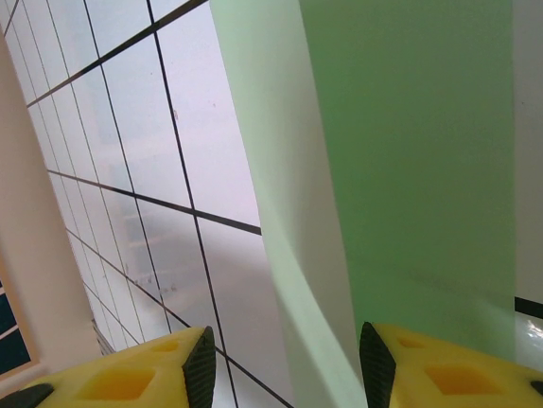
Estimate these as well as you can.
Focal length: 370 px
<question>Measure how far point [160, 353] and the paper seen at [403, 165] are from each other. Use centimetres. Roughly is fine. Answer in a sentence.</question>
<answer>In the real scene, point [160, 353] and the paper seen at [403, 165] are separated by 8 centimeters, point to point.</answer>
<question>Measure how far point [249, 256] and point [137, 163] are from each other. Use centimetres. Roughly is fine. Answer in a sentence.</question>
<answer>In the real scene, point [249, 256] and point [137, 163] are separated by 13 centimeters, point to point.</answer>
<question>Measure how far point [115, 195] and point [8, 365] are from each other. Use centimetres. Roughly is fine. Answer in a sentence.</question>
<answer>In the real scene, point [115, 195] and point [8, 365] are separated by 53 centimeters, point to point.</answer>
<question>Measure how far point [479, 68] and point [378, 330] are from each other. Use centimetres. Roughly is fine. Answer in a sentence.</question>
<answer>In the real scene, point [479, 68] and point [378, 330] are separated by 6 centimeters, point to point.</answer>
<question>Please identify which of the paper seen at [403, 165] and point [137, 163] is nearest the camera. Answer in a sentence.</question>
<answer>Comparing how far the paper seen at [403, 165] and point [137, 163] are from the camera, the nearer is the paper seen at [403, 165].</answer>
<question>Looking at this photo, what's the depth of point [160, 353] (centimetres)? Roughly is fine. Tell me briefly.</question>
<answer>The distance between the lens and point [160, 353] is 8 centimeters.</answer>
